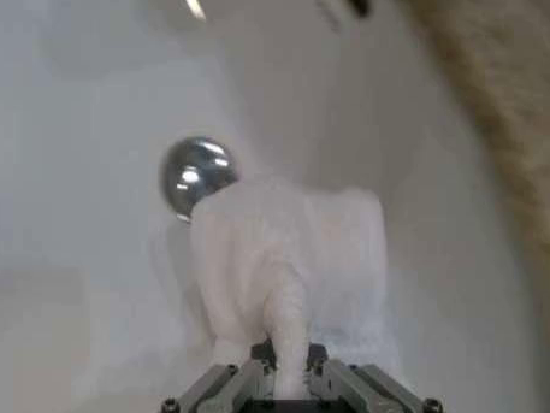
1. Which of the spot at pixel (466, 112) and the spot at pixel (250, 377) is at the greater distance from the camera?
spot at pixel (466, 112)
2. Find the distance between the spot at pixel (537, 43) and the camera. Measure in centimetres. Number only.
20
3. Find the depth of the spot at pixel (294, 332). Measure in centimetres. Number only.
18
